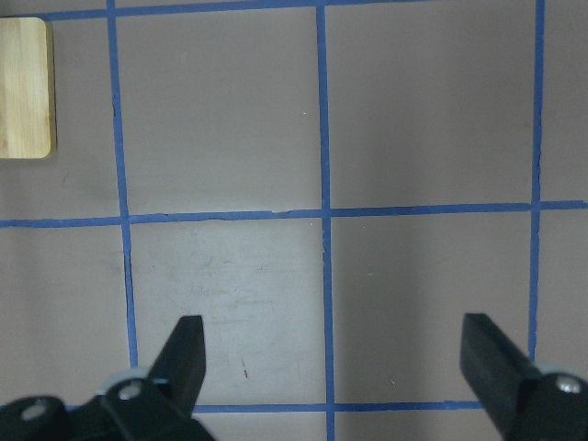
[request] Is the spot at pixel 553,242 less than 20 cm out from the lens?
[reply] No
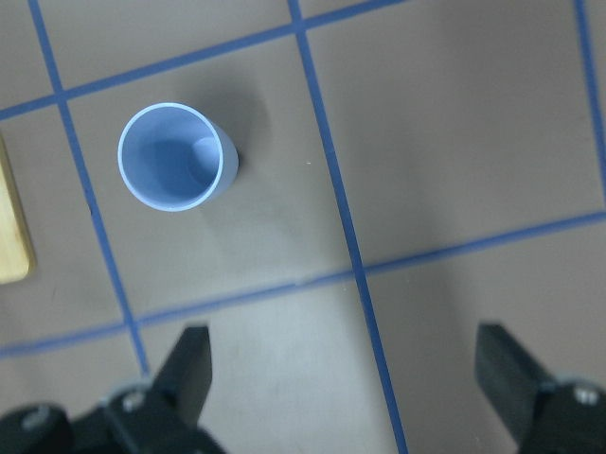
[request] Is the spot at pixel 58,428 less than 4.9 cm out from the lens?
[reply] No
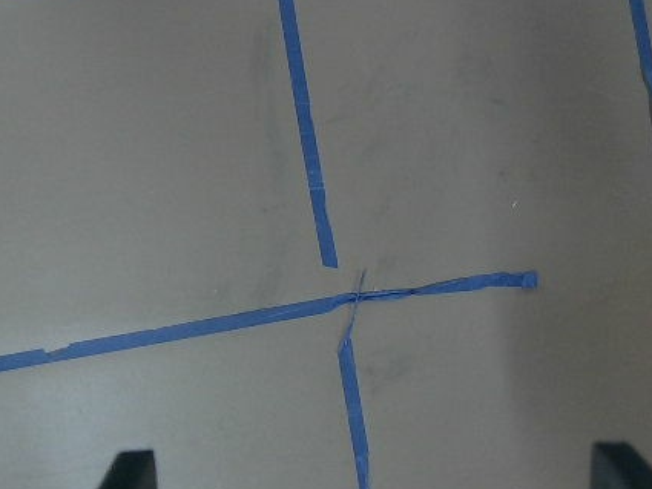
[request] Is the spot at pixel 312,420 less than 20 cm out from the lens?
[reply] No
